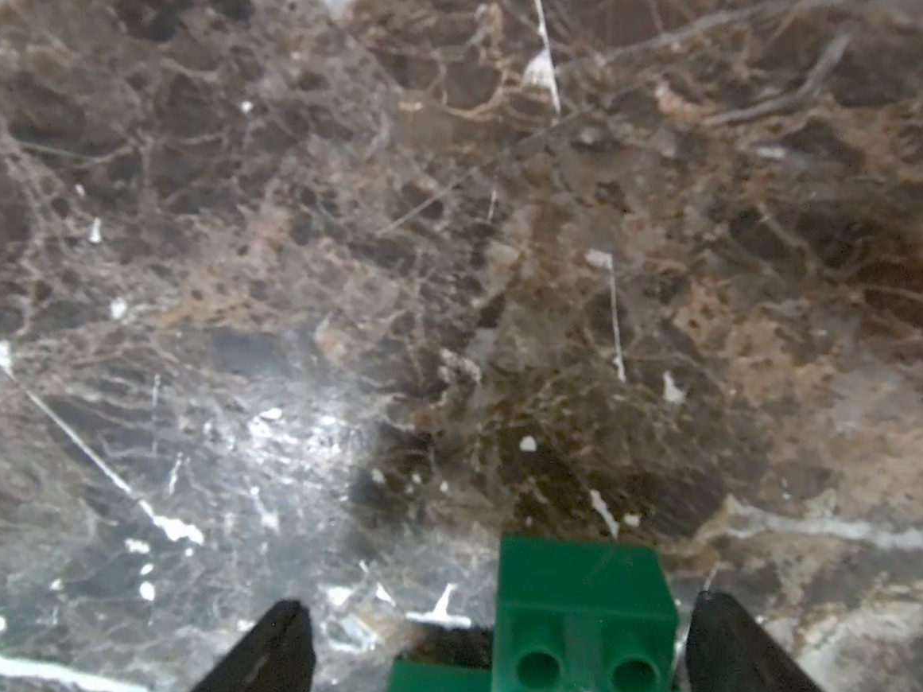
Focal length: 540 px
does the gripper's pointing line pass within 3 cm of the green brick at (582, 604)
yes
